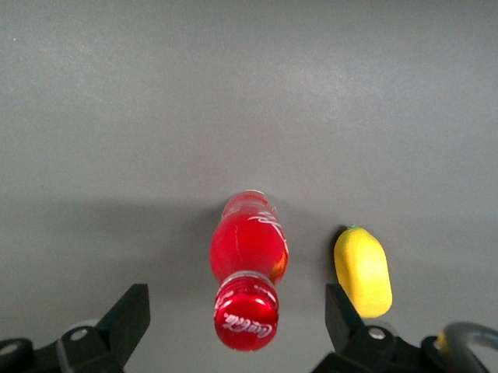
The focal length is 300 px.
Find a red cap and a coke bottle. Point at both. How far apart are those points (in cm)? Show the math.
Red cap: at (246, 307), depth ≈ 11.8 cm
Coke bottle: at (250, 252), depth ≈ 15.8 cm
Difference across the image ≈ 1.3 cm
Depth difference = 15.8 − 11.8 = 4.0 cm
Straight-line distance = √(difference across the image² + depth difference²) = √(1.3² + 4.0²) = 4.2 cm
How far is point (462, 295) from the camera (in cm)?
31.8
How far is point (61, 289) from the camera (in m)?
0.31
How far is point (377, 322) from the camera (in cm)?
32.0
